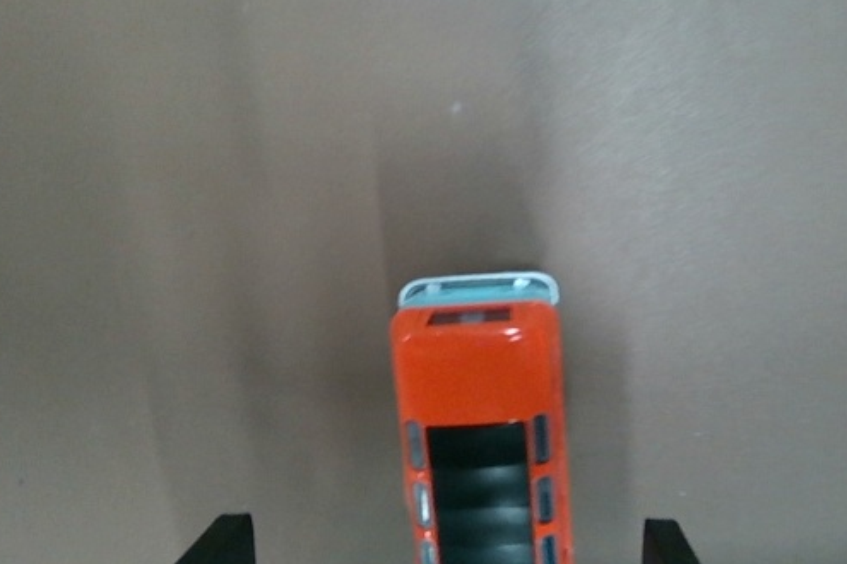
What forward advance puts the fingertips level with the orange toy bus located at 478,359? Around 1.1 cm to go.
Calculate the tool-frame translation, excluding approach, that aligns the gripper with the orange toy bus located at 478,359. It's 0.6 cm to the right and 4.2 cm up.
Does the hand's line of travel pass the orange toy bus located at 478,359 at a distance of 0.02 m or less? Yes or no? no
